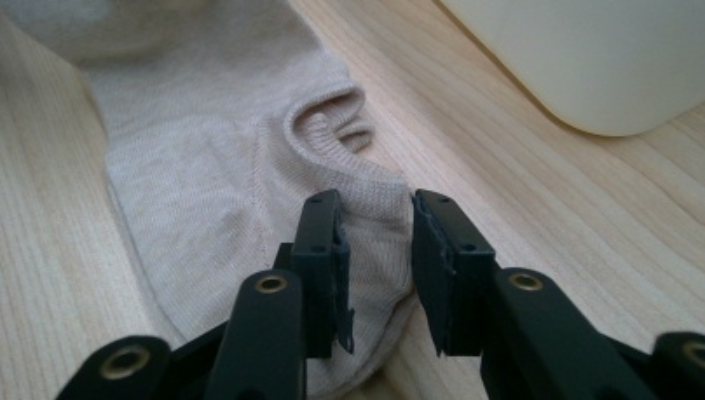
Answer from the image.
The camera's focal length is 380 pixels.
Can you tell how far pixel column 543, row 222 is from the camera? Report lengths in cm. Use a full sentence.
The depth of pixel column 543, row 222 is 12.2 centimetres.
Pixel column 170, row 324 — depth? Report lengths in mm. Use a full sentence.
Looking through the camera, pixel column 170, row 324 is about 94 millimetres away.
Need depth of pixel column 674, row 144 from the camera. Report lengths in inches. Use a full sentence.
The range from the camera to pixel column 674, row 144 is 5.4 inches.
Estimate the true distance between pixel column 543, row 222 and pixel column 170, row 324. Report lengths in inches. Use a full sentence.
The distance of pixel column 543, row 222 from pixel column 170, row 324 is about 4.4 inches.
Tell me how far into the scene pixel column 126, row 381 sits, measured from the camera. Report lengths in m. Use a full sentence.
The range from the camera to pixel column 126, row 381 is 0.048 metres.
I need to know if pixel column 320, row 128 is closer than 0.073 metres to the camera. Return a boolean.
False
